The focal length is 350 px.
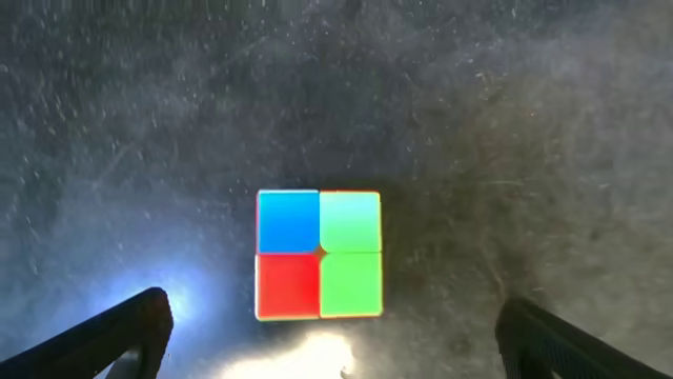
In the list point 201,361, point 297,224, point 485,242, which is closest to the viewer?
point 297,224

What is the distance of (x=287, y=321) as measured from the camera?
0.178 m

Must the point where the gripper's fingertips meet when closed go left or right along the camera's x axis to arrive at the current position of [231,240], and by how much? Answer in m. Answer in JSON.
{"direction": "left", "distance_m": 0.054}

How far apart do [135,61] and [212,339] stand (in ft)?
0.504

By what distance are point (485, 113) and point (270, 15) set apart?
0.447 ft

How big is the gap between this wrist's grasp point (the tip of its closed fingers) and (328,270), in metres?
0.035

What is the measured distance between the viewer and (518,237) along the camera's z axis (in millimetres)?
194

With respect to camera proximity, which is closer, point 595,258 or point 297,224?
point 297,224

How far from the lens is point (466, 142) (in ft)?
0.649

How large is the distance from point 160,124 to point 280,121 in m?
0.064

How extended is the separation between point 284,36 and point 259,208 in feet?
0.372

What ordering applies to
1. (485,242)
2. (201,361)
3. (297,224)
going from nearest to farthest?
(297,224), (201,361), (485,242)

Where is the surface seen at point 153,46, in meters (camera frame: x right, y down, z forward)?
(-0.100, -0.080, 0.188)

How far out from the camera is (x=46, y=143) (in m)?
0.177

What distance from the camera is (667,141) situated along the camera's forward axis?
20.9 cm

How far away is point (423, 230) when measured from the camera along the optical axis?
0.623ft

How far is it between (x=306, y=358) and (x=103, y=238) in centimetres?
12.1

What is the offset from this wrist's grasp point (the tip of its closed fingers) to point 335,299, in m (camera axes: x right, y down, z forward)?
(0.000, 0.011, 0.034)

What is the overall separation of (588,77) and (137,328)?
10.25 inches

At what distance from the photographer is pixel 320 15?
0.652 ft

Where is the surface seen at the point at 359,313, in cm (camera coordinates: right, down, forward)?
(1.0, 4.7, 13.3)

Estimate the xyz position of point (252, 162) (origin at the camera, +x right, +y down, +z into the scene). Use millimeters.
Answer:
(-44, -16, 186)

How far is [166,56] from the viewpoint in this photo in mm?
188

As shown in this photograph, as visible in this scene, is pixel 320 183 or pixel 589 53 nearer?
pixel 320 183

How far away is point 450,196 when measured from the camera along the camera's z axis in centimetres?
19.3

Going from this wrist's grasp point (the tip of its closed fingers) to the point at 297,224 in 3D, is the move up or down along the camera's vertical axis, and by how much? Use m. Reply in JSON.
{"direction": "up", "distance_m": 0.018}
